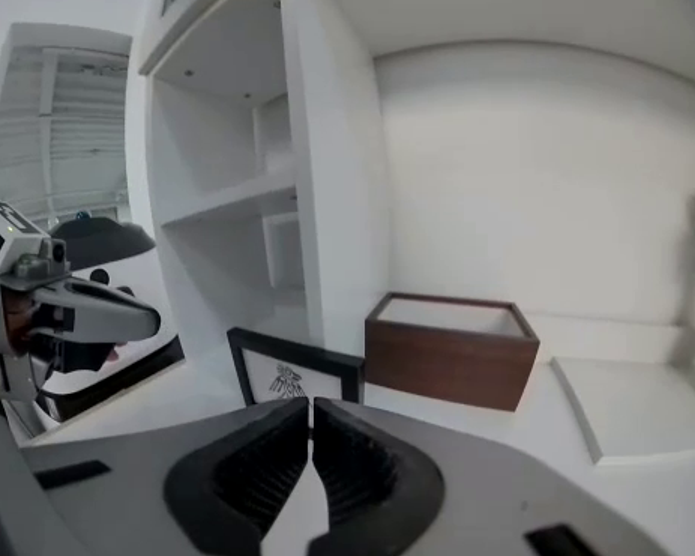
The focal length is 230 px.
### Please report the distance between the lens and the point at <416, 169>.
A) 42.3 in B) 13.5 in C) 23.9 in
B

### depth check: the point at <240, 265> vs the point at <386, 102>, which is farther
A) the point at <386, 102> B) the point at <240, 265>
B

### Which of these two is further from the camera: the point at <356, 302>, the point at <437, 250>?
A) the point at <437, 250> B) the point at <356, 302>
A

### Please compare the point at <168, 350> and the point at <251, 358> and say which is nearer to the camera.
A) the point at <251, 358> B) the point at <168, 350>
A

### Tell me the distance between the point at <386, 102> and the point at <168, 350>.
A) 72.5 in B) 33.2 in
B

